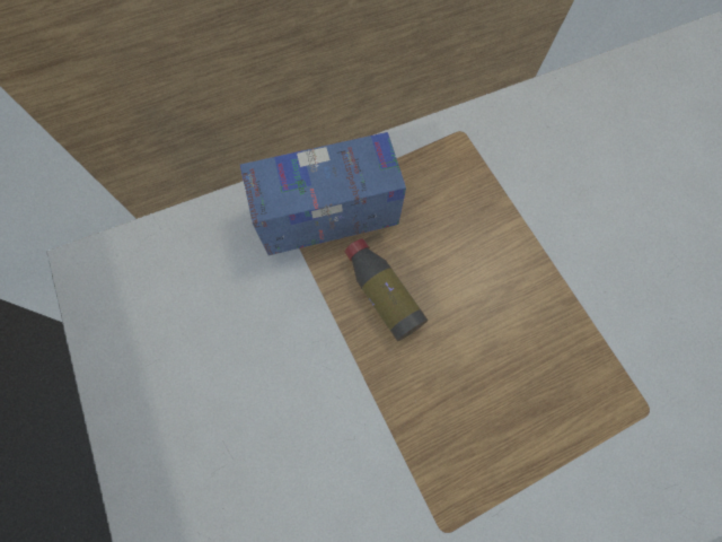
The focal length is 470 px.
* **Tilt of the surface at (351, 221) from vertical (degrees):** 0
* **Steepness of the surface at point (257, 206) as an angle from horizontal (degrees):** 0
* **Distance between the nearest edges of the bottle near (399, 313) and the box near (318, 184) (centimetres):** 2
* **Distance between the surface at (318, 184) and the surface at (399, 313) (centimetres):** 18
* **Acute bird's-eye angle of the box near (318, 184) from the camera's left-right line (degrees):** 15
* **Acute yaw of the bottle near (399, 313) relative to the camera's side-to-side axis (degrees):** 57
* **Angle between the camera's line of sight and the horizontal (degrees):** 71
